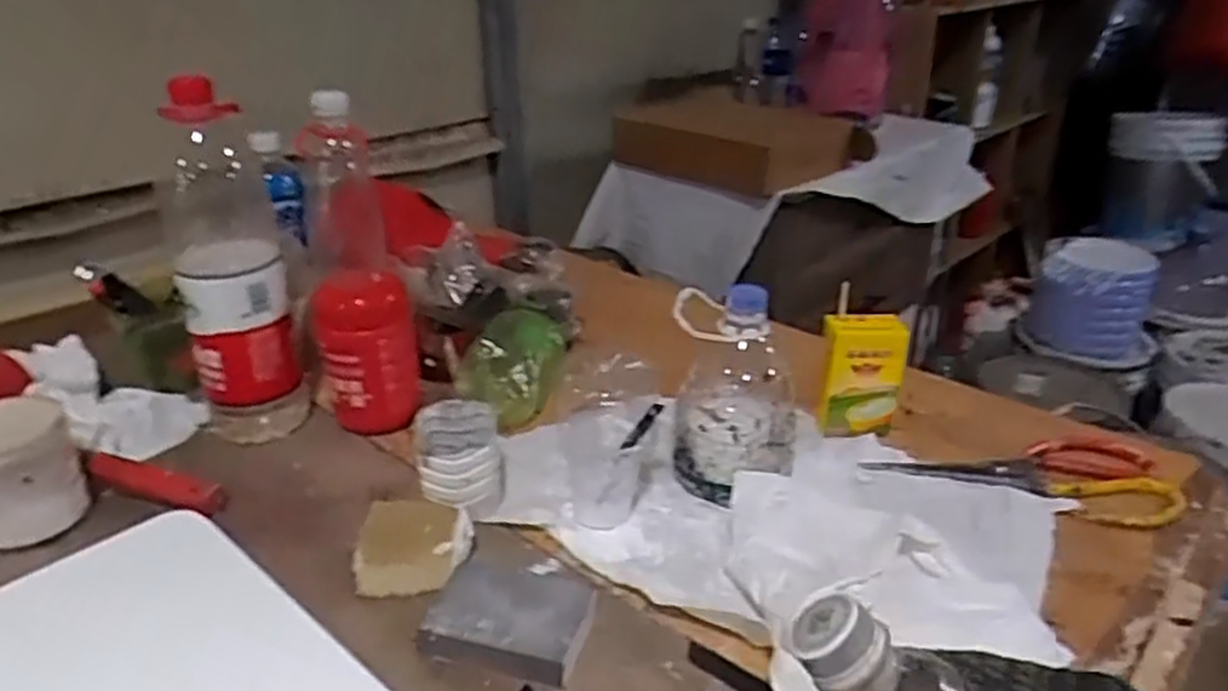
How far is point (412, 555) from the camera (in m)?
0.57
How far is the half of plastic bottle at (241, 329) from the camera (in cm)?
76.7
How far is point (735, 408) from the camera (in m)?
0.62
